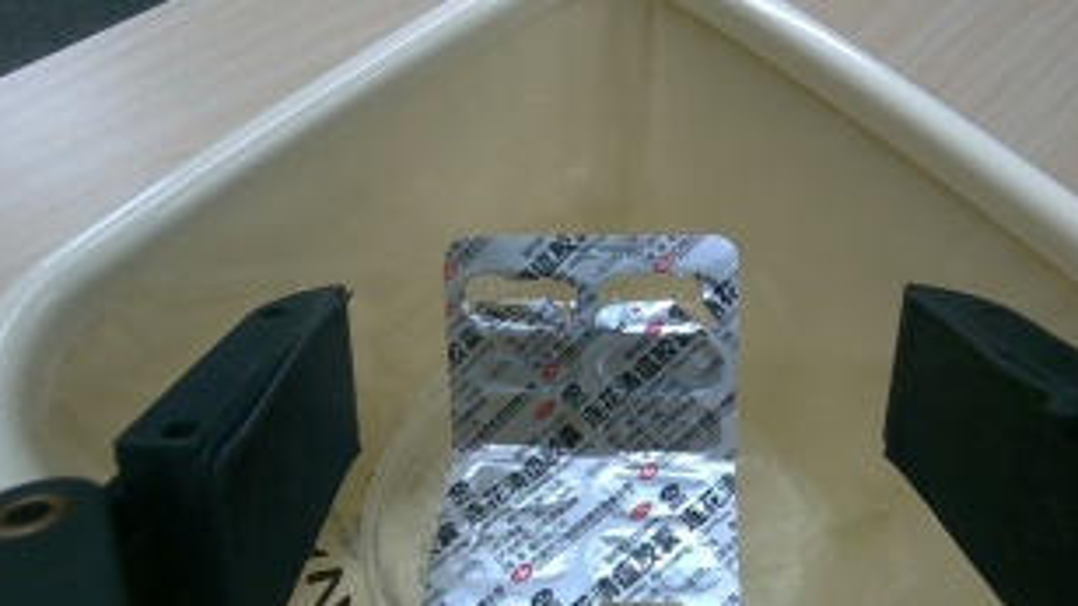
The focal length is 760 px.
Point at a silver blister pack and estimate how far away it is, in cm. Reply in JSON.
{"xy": [579, 586], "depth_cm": 14.0}
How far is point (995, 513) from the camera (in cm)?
8.1
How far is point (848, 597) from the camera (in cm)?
22.6
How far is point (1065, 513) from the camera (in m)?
0.071
